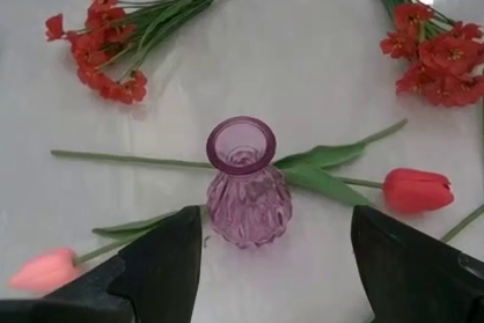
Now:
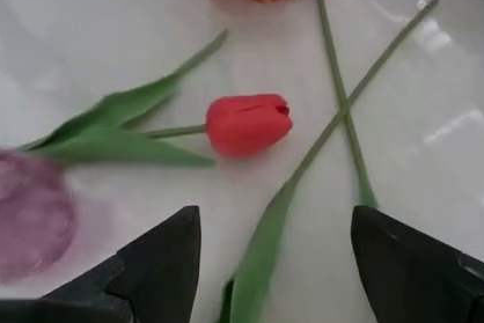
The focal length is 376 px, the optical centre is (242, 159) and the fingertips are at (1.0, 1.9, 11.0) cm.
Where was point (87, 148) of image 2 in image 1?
[293, 177]
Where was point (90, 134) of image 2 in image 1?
[302, 168]
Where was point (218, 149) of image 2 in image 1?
[389, 203]
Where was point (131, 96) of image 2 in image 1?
[332, 150]
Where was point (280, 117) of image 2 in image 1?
[446, 192]
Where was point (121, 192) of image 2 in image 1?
[312, 213]
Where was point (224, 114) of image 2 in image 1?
[403, 179]
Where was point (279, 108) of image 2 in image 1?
[445, 186]
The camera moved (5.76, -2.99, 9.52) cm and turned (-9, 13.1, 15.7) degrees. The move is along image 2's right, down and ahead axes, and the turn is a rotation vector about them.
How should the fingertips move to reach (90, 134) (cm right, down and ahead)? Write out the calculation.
Same point in image 1: (302, 168)
Lens distortion: small
Corrected for the turn = (302, 168) rotated by (9, -13.1, -15.7) degrees = (209, 104)
Shift in x = 209 - 90 = 119 px
Pixels from centre = 209 - 242 = -33 px
Depth = (focal length * move right - pixels from centre * move ahead) / shift = (376 * 5.76 - (-33) * 9.52) / 119 = (2165.76 - (-314.16)) / 119 = 2479.92 / 119 = 20.8 cm
Right of the camera = (x - centre x) * depth / focal length = (90 - 242) * 20.8 / 376 = -8.4 cm
Down from the camera = (y - centre y) * depth / focal length = (134 - 159) * 20.8 / 376 = -1.4 cm
Offset = (right, down, depth) - fingertips = (-8.4, -1.4, 20.8) - (1.0, 1.9, 11.0) = (-9.4, -3.3, 9.8) cm
Between the fingers? no
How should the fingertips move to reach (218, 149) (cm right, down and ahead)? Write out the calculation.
Same point in image 1: (389, 203)
Lens distortion: small
Corrected for the turn = (389, 203) rotated by (9, -13.1, -15.7) degrees = (296, 116)
Shift in x = 296 - 218 = 78 px
Pixels from centre = 296 - 242 = 54 px
Depth = (focal length * move right - pixels from centre * move ahead) / shift = (376 * 5.76 - 54 * 9.52) / 78 = (2165.76 - 514.08) / 78 = 1651.68 / 78 = 21.2 cm
Right of the camera = (x - centre x) * depth / focal length = (218 - 242) * 21.2 / 376 = -1.4 cm
Down from the camera = (y - centre y) * depth / focal length = (149 - 159) * 21.2 / 376 = -0.6 cm
Offset = (right, down, depth) - fingertips = (-1.4, -0.6, 21.2) - (1.0, 1.9, 11.0) = (-2.4, -2.5, 10.2) cm
Between the fingers? no
